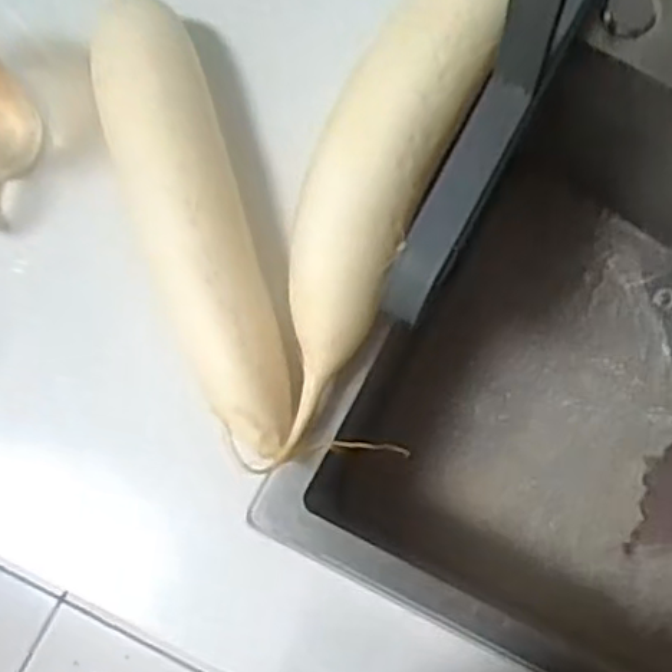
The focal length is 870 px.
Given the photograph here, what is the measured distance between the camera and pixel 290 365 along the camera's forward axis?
1.689 ft

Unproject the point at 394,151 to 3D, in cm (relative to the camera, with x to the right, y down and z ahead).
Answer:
(3.3, -9.8, 49.4)

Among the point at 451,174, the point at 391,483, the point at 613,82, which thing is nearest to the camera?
the point at 451,174

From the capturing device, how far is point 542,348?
73.8 cm

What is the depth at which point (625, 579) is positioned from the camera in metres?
0.697

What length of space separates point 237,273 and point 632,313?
0.393m

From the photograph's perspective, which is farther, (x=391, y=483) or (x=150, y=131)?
(x=391, y=483)

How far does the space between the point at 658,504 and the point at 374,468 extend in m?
0.249

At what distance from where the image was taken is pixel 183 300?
1.623 feet

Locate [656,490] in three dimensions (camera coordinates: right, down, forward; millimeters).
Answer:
(275, 131, 711)

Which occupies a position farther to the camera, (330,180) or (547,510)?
(547,510)

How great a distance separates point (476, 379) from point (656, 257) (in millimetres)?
194

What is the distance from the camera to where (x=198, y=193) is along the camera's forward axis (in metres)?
0.499

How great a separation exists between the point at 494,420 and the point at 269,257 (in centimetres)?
28.0

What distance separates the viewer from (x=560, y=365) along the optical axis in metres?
0.729

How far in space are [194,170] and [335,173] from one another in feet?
0.249

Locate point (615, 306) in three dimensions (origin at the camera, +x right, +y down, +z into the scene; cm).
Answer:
(24.3, -2.6, 74.4)

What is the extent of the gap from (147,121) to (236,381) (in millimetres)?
141

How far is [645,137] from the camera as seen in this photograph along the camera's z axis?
0.640 metres

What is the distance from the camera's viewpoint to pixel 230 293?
49.4cm

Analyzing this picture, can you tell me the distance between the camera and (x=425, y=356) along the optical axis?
720 millimetres

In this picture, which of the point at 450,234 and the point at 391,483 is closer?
the point at 450,234

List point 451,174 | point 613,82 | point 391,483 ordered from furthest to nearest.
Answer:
point 391,483 > point 613,82 > point 451,174
